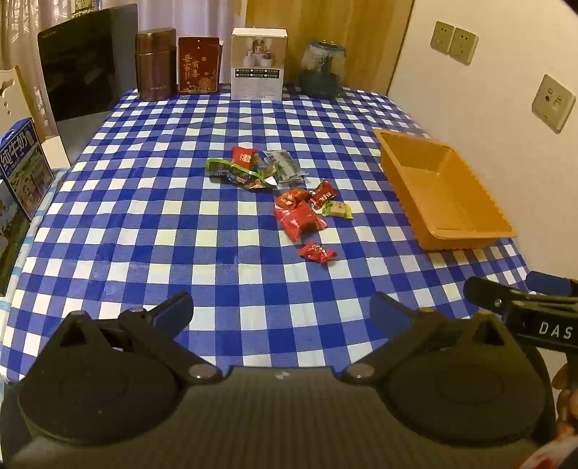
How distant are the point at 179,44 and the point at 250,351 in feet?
2.266

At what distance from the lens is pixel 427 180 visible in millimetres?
504

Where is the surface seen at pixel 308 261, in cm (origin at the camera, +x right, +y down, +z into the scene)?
(3.4, 4.2, 34.1)

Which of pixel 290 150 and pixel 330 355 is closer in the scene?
pixel 330 355

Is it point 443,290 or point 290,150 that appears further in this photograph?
point 290,150

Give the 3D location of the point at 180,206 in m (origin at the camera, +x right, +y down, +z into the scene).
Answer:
(-0.148, -0.032, 0.378)

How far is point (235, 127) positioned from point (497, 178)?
1.965 ft

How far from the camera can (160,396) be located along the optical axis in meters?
0.047

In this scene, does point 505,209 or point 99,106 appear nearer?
point 505,209

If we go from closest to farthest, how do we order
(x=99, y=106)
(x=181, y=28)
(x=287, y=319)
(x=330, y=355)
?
(x=330, y=355) < (x=287, y=319) < (x=99, y=106) < (x=181, y=28)

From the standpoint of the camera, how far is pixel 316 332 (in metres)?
0.277

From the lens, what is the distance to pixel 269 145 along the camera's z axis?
1.692 ft

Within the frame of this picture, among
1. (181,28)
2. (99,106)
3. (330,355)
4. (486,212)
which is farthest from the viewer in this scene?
(181,28)

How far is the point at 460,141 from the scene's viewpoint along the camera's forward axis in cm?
55.3

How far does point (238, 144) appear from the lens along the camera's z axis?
50.7 cm

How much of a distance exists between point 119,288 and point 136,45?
0.612 meters

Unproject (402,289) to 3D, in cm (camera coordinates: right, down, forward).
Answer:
(15.9, 8.1, 32.3)

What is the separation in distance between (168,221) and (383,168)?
40.6cm

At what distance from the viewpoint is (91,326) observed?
0.222ft

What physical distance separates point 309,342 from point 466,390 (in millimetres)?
240

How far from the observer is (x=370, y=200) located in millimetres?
437

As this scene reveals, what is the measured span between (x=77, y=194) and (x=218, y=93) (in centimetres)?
47.8

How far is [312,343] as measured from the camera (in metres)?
0.268
